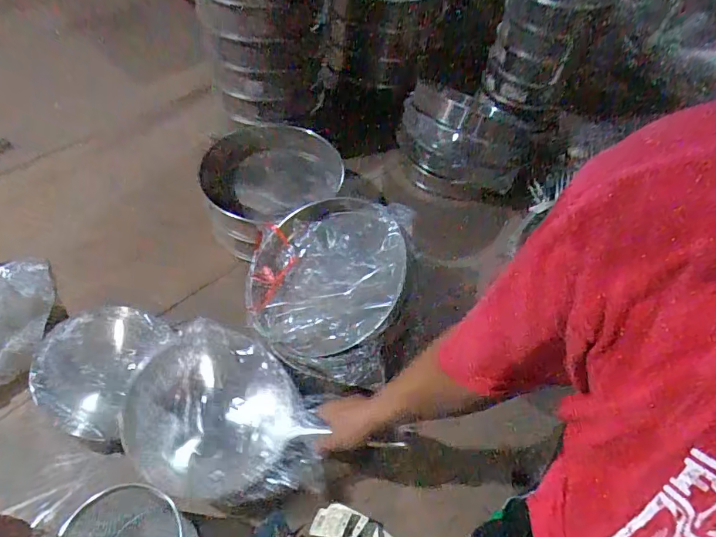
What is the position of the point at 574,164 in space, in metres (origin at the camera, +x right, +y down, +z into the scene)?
(0.594, -0.285, 1.319)

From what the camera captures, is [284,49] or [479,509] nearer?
[479,509]

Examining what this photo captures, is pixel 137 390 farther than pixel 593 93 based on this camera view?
No

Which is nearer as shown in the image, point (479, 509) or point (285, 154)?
point (479, 509)

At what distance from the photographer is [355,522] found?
0.70m

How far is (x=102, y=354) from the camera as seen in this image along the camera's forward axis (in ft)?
2.50

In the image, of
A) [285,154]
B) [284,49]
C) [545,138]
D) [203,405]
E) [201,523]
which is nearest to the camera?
[201,523]

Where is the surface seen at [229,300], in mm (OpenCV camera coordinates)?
(-293, 73, 1030)

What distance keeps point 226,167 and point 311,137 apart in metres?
0.21

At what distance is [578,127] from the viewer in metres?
1.30

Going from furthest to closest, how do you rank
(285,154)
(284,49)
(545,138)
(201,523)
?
(545,138)
(285,154)
(284,49)
(201,523)

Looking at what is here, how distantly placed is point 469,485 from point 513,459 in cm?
8.7

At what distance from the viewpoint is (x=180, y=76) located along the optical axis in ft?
3.38

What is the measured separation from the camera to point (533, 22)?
125.6cm

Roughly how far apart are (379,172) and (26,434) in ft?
3.13

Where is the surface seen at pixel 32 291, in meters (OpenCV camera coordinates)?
(-0.664, 0.048, 0.902)

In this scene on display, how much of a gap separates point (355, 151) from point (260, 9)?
0.46 m

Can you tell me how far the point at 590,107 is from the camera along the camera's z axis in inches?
51.28

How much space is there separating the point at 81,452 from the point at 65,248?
84.2 cm

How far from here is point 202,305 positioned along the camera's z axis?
1020 millimetres

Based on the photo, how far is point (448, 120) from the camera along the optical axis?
1132 mm

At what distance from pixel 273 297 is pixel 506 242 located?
513 millimetres

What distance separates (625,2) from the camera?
4.540ft
